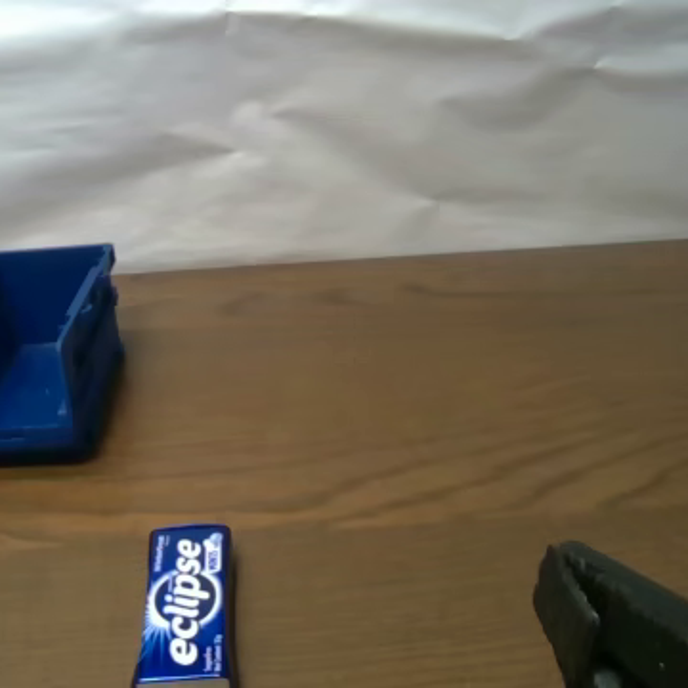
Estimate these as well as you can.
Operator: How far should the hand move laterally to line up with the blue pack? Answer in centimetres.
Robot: 3.0 centimetres to the left.
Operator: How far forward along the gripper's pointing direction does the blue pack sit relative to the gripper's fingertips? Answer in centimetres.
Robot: About 10.4 centimetres.
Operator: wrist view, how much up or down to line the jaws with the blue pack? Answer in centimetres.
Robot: 14.1 centimetres down.
